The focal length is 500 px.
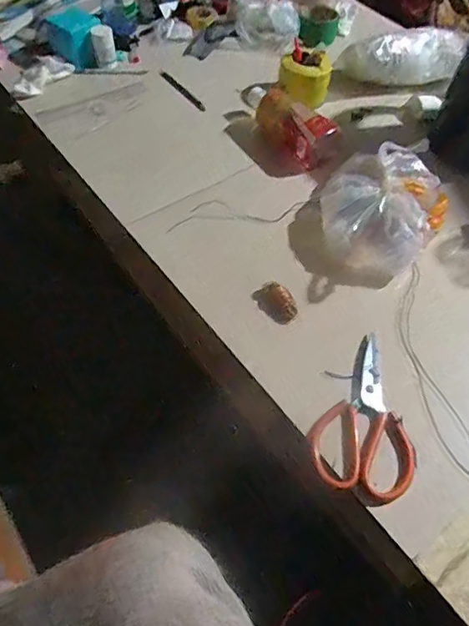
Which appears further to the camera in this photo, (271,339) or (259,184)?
(259,184)

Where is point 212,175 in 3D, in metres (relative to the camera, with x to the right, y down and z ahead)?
(-0.034, -0.210, 0.758)

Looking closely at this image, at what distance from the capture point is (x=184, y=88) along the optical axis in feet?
2.965

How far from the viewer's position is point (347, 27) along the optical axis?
1.033m

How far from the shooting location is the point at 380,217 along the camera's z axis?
63.9 centimetres

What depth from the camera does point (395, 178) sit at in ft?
2.190

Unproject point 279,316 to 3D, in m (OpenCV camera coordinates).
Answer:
(0.057, 0.005, 0.629)

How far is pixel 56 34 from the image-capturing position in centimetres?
91.8

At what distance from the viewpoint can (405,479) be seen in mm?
510

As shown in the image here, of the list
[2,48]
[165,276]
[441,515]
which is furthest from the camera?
[2,48]

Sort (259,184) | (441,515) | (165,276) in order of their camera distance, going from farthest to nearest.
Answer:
(259,184) → (165,276) → (441,515)

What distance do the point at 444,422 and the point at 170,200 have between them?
0.473m

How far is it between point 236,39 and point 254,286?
0.605m

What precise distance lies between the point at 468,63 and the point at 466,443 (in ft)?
1.762

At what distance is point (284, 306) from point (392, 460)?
0.220m

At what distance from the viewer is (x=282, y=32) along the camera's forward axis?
0.967 m

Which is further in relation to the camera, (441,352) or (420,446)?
(441,352)

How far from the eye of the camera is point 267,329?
2.061ft

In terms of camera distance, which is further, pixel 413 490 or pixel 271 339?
pixel 271 339

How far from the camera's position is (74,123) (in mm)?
830

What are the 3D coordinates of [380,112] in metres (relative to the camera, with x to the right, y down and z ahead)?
(0.259, -0.354, 0.875)

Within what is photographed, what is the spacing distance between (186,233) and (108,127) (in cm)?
28.3
